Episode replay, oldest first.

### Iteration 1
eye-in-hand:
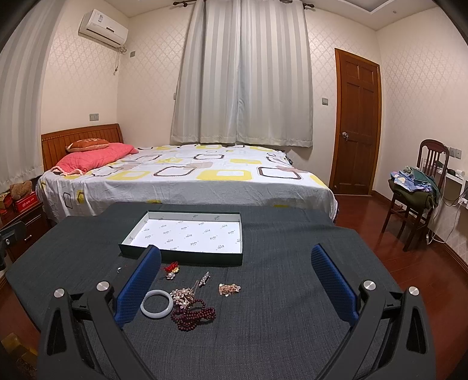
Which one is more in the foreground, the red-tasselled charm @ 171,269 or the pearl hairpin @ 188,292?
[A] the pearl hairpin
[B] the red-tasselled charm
A

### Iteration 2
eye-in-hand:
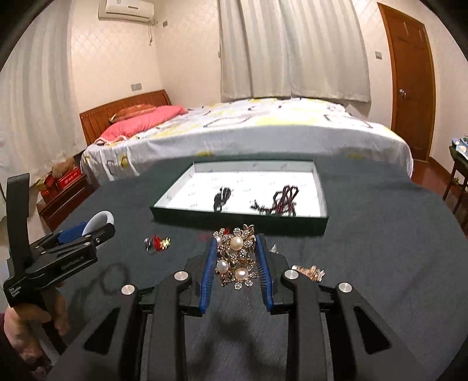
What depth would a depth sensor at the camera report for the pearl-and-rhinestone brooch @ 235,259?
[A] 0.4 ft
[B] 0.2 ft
A
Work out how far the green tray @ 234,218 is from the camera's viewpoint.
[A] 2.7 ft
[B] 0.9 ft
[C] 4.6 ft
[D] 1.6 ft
B
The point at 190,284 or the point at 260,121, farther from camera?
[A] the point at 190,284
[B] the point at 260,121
B

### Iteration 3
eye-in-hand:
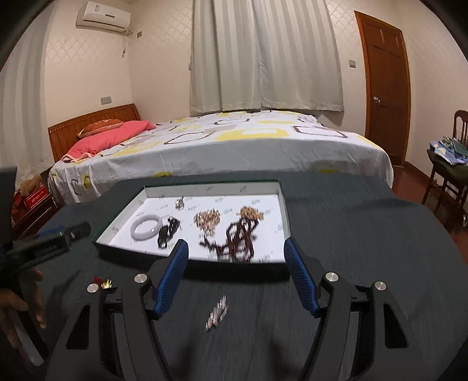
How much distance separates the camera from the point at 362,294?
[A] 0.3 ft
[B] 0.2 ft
B

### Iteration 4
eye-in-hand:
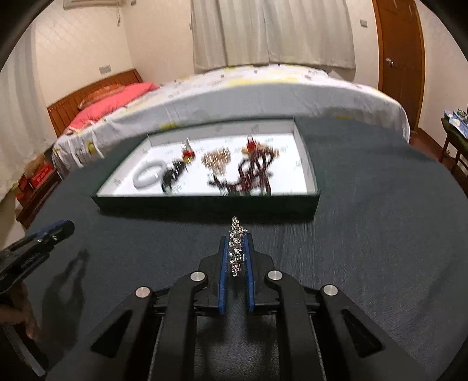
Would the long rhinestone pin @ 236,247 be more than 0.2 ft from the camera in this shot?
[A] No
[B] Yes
B
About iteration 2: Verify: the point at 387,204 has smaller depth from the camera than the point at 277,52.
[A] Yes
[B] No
A
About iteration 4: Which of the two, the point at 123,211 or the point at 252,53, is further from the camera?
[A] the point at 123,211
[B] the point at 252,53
B
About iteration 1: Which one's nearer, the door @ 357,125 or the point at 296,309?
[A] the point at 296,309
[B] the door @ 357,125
A
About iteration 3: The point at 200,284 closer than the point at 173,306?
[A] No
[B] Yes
A
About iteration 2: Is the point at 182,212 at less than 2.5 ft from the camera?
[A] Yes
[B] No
A
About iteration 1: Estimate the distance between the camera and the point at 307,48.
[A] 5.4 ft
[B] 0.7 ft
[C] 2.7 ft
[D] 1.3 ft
A
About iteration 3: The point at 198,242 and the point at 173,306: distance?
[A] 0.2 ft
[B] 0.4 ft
B
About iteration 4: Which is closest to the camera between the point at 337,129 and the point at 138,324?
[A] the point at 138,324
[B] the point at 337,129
A
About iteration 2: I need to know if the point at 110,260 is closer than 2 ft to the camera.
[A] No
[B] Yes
B
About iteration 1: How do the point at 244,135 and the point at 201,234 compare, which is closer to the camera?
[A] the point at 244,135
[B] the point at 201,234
B
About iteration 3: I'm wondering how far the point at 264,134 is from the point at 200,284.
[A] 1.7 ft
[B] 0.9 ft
A
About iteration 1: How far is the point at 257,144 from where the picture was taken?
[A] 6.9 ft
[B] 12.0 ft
A
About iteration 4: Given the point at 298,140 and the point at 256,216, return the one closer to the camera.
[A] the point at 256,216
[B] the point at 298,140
A
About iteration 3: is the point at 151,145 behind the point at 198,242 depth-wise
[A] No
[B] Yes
B
